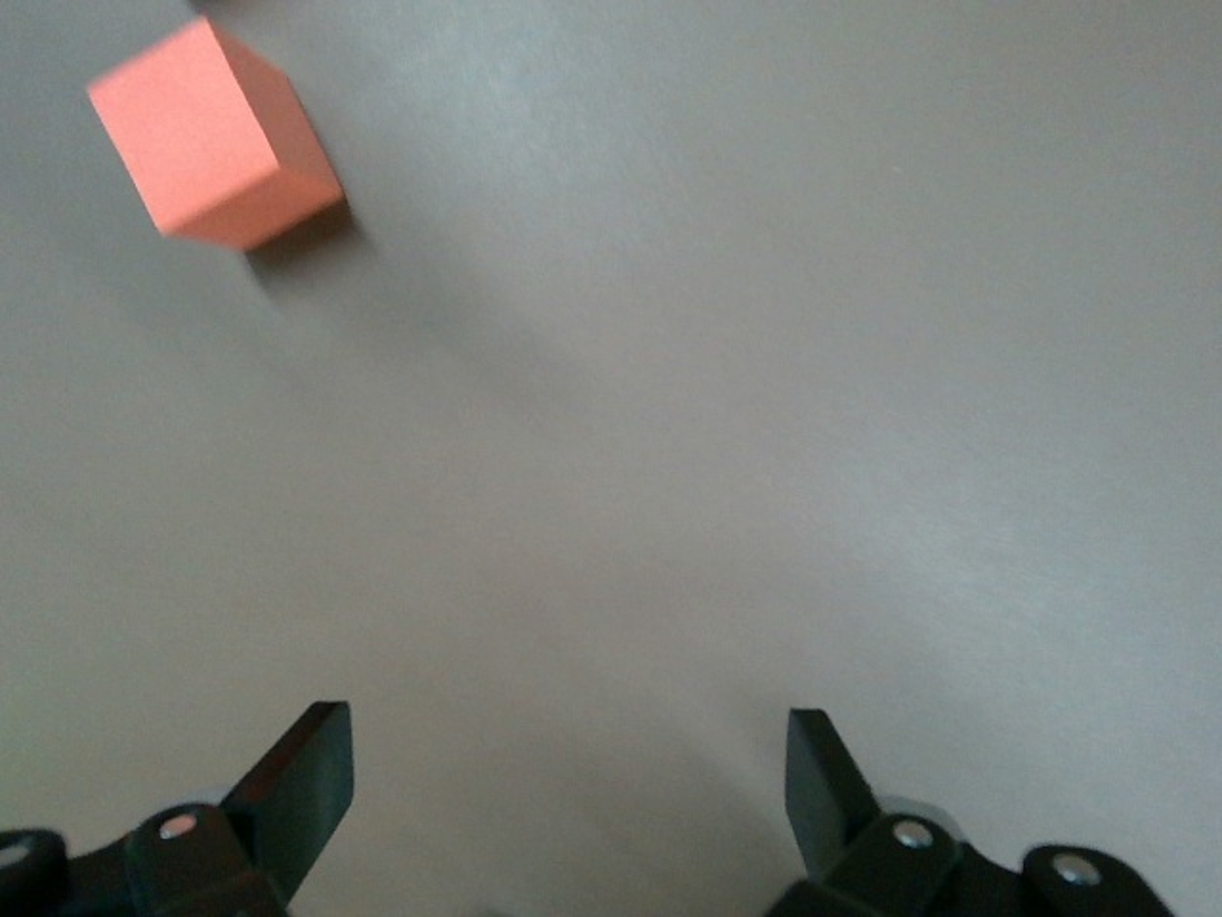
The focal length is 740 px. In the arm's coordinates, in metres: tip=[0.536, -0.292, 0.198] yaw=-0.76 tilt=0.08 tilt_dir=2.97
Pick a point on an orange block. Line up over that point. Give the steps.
Orange block: at (210, 132)
Spot straight below the gripper: (624, 538)
Gap right in the image ~ -0.160 m
Gap up in the image ~ 0.179 m
Image right, in the arm's axes = (cos(yaw), sin(yaw)) = (cos(-0.76), sin(-0.76)) = (0.725, -0.689)
Image up, in the arm's axes = (-sin(yaw), cos(yaw)) = (0.689, 0.725)
Move = gap right * image right + gap up * image up = -0.160 * (0.725, -0.689) + 0.179 * (0.689, 0.725) = (0.007, 0.240) m
New position = tip + move = (0.536, -0.292) + (0.007, 0.240) = (0.543, -0.052) m
Distance to move = sqrt(0.007**2 + 0.240**2) = 0.240 m
Lined up to begin with (within 0.02 m)? 0.240 >= 0.02, so no
